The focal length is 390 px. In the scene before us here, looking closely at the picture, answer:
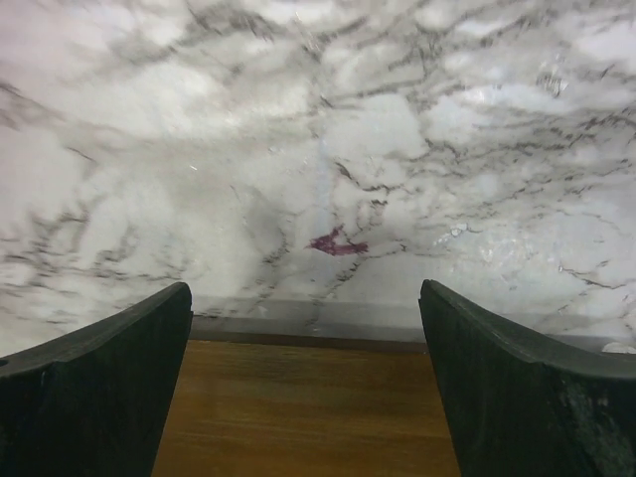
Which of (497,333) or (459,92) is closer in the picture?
(497,333)

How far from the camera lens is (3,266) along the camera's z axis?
0.209 m

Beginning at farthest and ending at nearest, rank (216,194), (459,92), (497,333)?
(216,194) > (459,92) > (497,333)

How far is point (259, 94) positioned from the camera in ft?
0.558

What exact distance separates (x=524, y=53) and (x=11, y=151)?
0.786 feet

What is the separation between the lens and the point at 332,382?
173mm

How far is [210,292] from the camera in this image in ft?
0.650

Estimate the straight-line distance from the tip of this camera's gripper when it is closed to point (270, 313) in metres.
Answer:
0.055

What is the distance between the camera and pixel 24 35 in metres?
0.175

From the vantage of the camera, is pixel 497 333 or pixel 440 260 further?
pixel 440 260

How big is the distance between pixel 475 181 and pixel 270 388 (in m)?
0.130

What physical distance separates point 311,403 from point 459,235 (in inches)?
4.02

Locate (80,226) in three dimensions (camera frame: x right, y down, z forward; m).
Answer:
(-0.122, -0.008, 0.197)

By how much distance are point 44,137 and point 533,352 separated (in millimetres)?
220

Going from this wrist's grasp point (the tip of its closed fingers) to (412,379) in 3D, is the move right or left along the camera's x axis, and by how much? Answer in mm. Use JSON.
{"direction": "right", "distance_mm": 46}

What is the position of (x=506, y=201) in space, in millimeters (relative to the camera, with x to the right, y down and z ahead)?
(81, -18, 170)

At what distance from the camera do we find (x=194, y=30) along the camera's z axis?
0.166 meters

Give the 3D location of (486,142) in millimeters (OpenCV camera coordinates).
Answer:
(70, -42, 165)

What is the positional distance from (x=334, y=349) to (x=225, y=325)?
6.5cm

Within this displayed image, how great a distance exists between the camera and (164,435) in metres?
0.192

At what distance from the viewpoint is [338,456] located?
0.603ft

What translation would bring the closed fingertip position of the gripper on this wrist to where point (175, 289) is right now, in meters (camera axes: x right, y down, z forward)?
(-0.046, -0.002, -0.012)

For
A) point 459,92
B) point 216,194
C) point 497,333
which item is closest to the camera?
point 497,333

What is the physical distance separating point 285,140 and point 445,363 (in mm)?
113

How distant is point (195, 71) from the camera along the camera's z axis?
0.171 m

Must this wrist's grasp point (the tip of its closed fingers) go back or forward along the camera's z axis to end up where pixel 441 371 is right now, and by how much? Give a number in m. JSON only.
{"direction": "back", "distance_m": 0.023}
